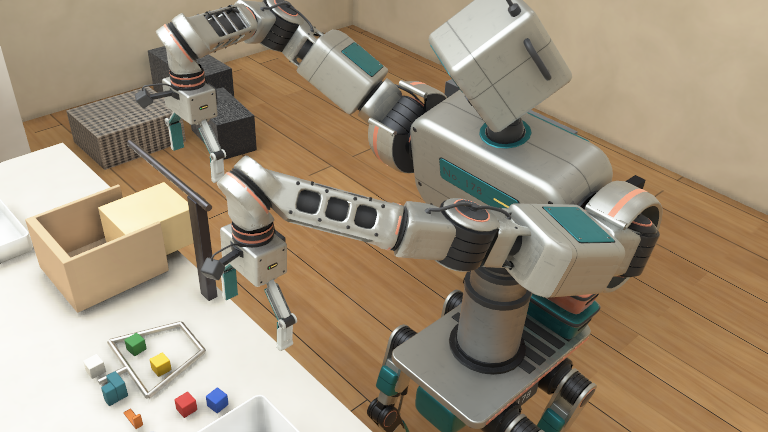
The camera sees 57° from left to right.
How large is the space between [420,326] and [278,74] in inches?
88.97

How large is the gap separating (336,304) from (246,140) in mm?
1200

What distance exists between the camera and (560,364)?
1852 mm

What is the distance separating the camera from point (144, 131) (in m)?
3.47

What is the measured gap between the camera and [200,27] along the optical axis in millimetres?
1301

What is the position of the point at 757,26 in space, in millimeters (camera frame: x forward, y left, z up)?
(3079, -1616, 820)

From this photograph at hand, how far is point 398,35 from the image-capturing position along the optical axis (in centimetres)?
476.1

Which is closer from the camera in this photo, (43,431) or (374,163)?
(43,431)

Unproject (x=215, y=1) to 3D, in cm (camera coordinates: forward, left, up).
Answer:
(421.2, 99.7, 126.9)

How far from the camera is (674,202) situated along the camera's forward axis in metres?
3.42

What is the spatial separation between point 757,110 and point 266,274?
2.89 metres

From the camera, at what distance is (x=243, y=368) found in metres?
1.45

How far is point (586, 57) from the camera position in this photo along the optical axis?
3.76m

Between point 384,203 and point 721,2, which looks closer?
point 384,203

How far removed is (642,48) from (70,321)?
2.97 m

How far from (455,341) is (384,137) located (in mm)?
590

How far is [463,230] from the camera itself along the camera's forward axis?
107.7 centimetres

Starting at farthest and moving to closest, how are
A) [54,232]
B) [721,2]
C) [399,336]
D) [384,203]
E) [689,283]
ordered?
[721,2] → [689,283] → [399,336] → [54,232] → [384,203]

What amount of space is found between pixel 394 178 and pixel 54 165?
1758mm

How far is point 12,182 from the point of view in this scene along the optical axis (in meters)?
1.94

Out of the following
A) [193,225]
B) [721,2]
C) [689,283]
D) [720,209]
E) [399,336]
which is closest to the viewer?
[193,225]

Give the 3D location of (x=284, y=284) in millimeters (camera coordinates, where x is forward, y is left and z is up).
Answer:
(2816, 394, -271)
